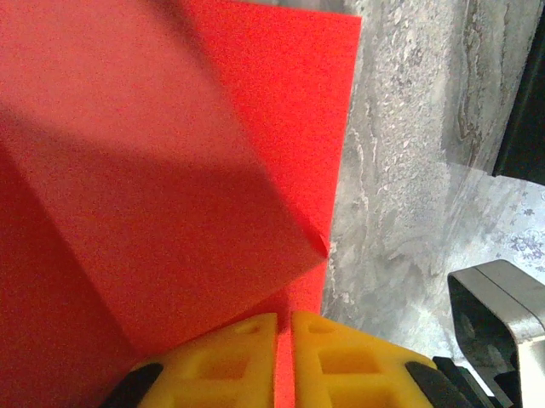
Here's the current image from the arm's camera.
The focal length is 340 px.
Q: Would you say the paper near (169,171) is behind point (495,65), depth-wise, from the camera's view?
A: No.
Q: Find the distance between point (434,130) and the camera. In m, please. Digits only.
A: 0.139
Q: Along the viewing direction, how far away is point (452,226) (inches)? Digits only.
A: 8.9
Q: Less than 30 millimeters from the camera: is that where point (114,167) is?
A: No.
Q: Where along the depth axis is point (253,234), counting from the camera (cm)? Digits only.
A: 7.1
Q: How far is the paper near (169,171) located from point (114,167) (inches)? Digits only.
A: 0.3
